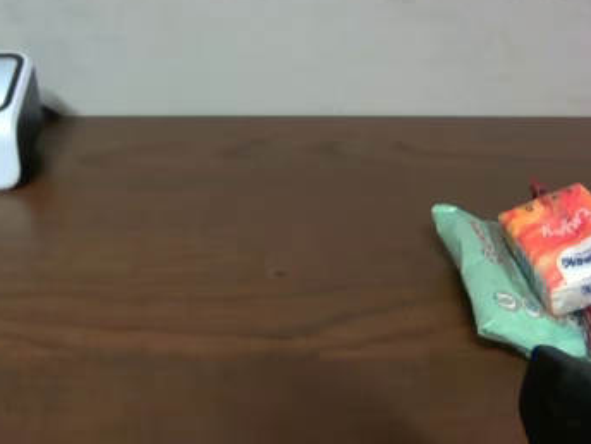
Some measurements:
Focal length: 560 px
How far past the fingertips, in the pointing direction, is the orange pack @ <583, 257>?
Along where the gripper points, the separation between its tips and the orange pack @ <583, 257> is 196 mm.
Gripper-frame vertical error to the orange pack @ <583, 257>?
In the gripper frame, the vertical correction needed to align with the orange pack @ <583, 257> is 85 mm down.
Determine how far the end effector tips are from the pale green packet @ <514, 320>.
Right now, the pale green packet @ <514, 320> is 269 mm from the gripper tips.
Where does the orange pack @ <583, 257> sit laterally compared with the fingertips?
Centering the tool tip on the orange pack @ <583, 257> calls for a sideways translation of 193 mm right.
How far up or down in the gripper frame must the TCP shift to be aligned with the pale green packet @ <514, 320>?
The up/down offset of the pale green packet @ <514, 320> from the tool axis, in the end effector's frame, is 119 mm down.
